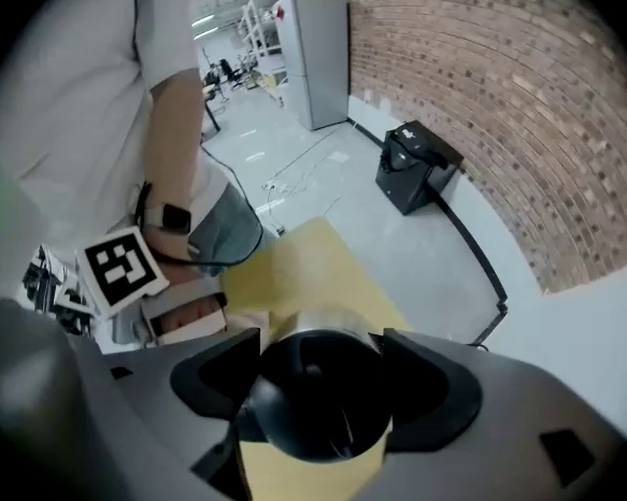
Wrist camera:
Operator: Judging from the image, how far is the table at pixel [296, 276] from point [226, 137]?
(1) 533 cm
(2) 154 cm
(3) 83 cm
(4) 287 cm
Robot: (4) 287 cm
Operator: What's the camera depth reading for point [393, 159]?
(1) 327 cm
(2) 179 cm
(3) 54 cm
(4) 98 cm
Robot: (4) 98 cm
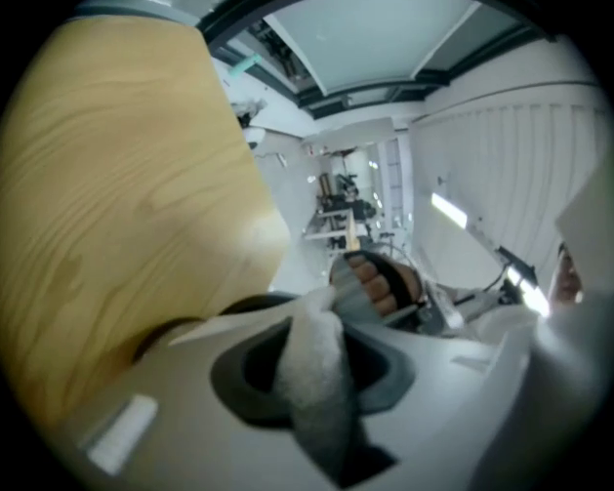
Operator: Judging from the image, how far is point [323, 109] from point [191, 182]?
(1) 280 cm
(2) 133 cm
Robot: (1) 280 cm
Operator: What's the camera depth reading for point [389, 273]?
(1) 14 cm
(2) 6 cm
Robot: (1) 14 cm
